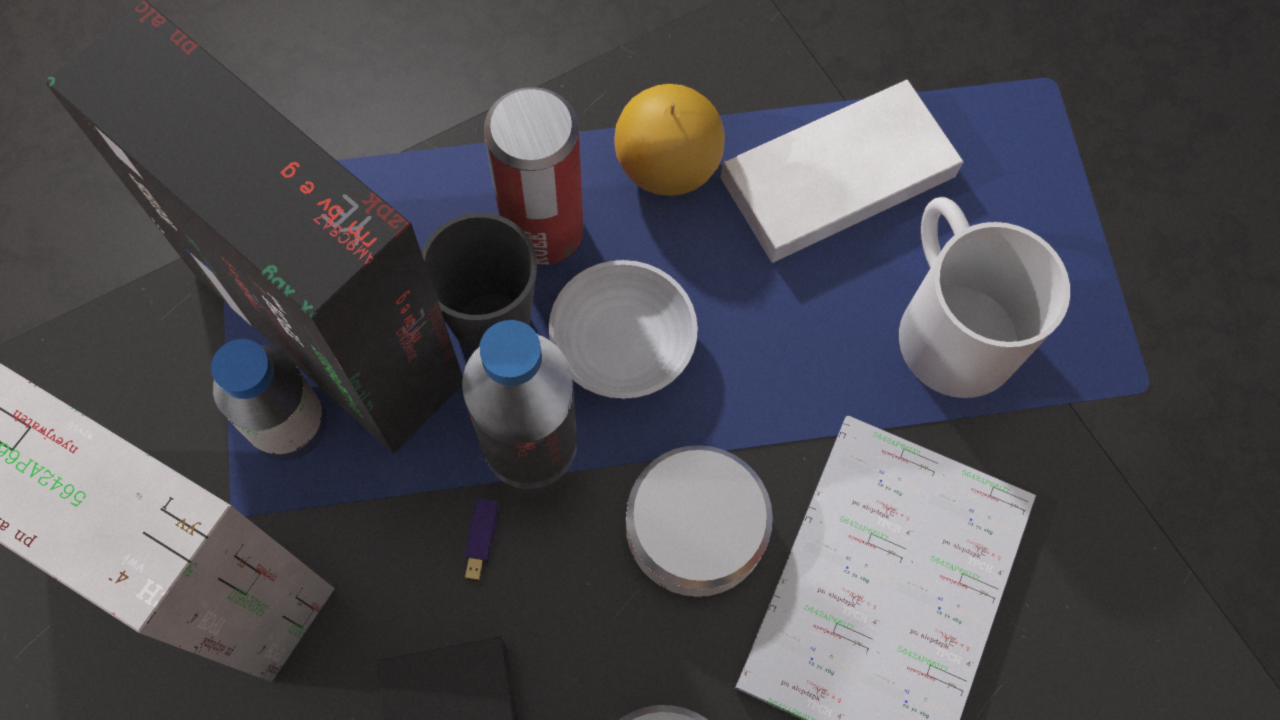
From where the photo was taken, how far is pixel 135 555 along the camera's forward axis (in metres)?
0.51

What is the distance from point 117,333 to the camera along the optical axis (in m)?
0.77

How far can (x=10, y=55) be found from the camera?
176.3cm

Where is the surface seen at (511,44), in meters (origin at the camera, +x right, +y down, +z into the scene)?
(-0.190, -0.467, 1.791)

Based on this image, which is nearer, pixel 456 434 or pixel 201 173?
pixel 201 173

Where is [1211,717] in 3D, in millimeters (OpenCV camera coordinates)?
(331, 207, 702)

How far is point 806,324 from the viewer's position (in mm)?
780

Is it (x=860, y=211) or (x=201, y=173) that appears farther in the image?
(x=860, y=211)

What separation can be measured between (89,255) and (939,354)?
4.351 ft

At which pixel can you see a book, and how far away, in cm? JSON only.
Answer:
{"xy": [887, 585], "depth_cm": 71.3}

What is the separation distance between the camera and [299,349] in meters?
0.67

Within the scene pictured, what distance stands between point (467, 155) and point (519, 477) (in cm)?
23.6

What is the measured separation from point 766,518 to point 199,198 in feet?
1.16

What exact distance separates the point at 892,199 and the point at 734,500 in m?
0.24

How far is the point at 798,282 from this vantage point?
79.0 centimetres

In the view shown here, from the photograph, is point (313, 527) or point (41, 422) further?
point (313, 527)

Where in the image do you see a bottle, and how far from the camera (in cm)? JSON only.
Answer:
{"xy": [521, 405], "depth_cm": 61.5}

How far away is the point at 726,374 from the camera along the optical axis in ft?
2.52

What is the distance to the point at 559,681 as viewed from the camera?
700 millimetres
